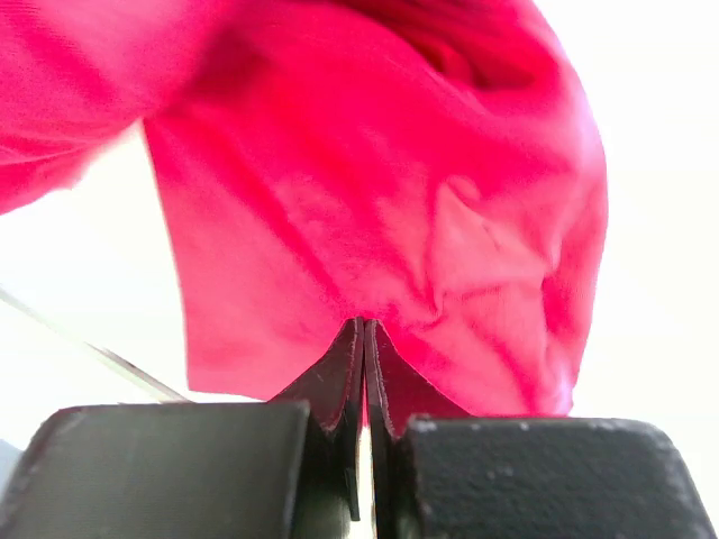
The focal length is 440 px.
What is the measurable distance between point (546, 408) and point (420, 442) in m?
0.233

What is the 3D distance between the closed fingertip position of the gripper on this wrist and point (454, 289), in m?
0.086

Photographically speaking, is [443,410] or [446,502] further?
[443,410]

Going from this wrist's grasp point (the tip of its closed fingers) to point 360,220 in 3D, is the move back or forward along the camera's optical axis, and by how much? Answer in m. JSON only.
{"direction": "forward", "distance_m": 0.073}

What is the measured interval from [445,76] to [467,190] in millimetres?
52

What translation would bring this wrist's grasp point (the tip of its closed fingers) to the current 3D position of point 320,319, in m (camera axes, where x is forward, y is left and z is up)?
(0.090, 0.024, -0.005)

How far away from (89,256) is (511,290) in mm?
246

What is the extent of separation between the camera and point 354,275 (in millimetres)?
229

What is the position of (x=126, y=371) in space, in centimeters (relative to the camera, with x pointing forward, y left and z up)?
(28.0, 15.5, -6.0)

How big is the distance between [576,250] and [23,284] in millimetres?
328

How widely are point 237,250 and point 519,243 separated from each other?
14.5cm

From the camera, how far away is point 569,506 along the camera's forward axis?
0.030 metres

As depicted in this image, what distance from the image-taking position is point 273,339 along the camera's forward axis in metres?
0.251

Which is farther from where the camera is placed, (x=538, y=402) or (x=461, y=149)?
(x=538, y=402)

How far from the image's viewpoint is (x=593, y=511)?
3.0 cm

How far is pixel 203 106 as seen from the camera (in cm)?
21.5

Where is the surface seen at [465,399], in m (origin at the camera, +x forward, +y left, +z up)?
(0.239, -0.053, -0.067)

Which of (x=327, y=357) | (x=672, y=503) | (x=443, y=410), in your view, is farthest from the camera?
(x=327, y=357)

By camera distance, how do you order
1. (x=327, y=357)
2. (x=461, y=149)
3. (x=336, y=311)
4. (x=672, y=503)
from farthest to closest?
(x=336, y=311) → (x=461, y=149) → (x=327, y=357) → (x=672, y=503)

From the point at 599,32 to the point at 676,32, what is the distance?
36 millimetres

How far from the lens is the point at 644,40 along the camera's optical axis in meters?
0.212

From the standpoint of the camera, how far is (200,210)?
9.24 inches

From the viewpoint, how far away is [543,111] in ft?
0.638

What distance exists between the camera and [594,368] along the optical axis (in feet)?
0.820

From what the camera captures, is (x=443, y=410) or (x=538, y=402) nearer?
(x=443, y=410)

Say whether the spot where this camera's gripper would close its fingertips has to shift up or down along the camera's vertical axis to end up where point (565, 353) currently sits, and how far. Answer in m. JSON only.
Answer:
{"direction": "down", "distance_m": 0.024}

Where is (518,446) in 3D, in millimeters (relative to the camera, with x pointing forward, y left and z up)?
(33, -11, -13)
